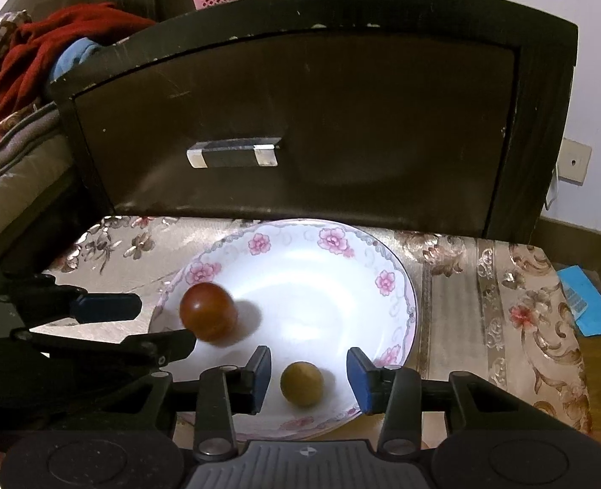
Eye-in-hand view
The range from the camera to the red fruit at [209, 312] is 0.192 m.
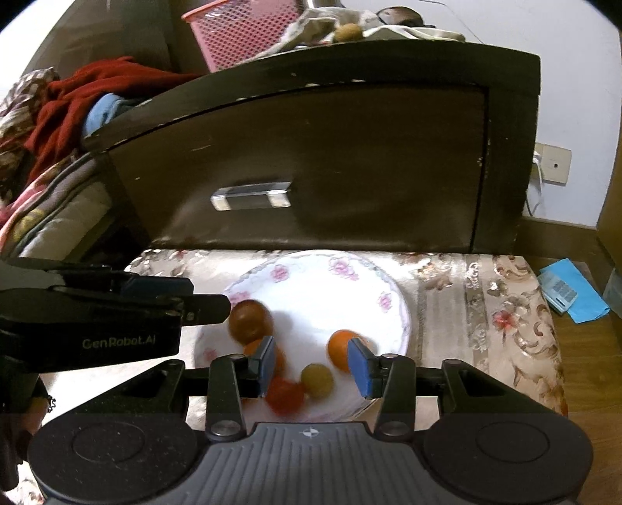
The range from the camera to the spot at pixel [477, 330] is 0.210 m.
